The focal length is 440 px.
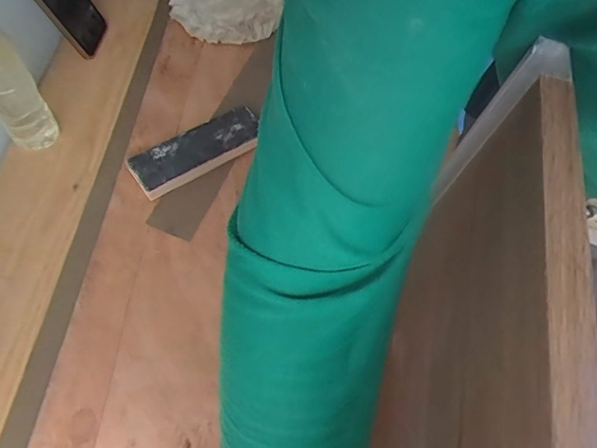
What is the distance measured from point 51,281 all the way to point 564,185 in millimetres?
507

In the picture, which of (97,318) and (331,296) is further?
(97,318)

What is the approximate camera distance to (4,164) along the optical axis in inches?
21.95

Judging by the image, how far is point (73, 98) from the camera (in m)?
0.61

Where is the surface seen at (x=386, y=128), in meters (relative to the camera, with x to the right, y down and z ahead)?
(0.036, -0.039, 0.181)

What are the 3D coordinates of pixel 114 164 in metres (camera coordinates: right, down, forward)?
(-0.242, -0.078, 0.584)

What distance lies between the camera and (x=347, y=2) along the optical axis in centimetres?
16.7

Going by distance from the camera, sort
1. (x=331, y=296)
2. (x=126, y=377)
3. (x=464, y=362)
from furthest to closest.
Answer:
(x=126, y=377) → (x=464, y=362) → (x=331, y=296)

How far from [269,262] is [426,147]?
0.310ft

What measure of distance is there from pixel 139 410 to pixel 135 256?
170 mm

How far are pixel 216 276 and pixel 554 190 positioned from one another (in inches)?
14.39

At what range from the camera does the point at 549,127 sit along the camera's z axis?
23.7 cm

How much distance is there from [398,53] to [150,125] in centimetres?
49.4

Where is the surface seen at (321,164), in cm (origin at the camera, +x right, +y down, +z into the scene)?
(1.0, -2.7, 19.6)

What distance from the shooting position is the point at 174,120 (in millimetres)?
605

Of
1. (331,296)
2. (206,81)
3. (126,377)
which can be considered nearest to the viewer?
(331,296)

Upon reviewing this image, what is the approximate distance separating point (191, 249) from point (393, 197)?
1.201 feet

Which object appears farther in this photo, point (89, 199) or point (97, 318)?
point (89, 199)

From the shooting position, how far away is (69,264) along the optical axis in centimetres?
51.9

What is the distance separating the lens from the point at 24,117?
53.5cm

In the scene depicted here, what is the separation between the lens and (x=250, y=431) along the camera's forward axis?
0.24 m

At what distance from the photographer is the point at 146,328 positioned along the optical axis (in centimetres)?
47.4

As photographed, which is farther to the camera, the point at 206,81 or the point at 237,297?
the point at 206,81
